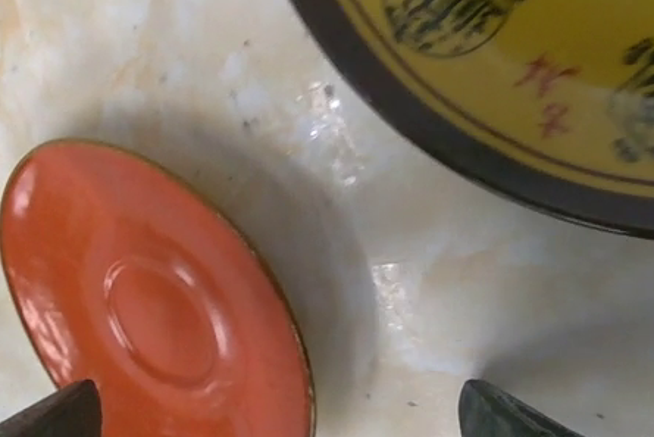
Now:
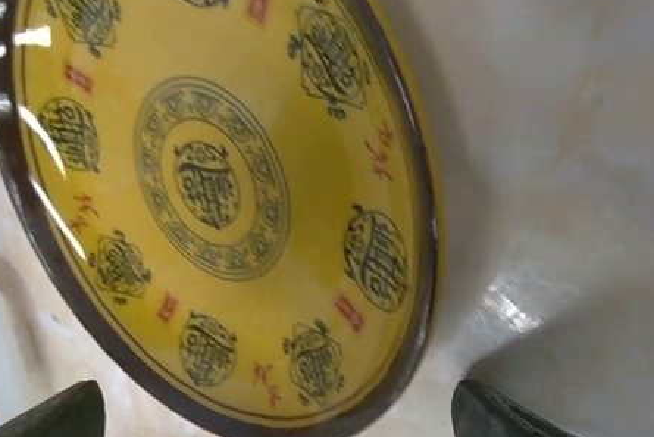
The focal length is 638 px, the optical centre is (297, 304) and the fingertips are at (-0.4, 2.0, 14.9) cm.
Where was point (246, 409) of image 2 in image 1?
[479, 117]
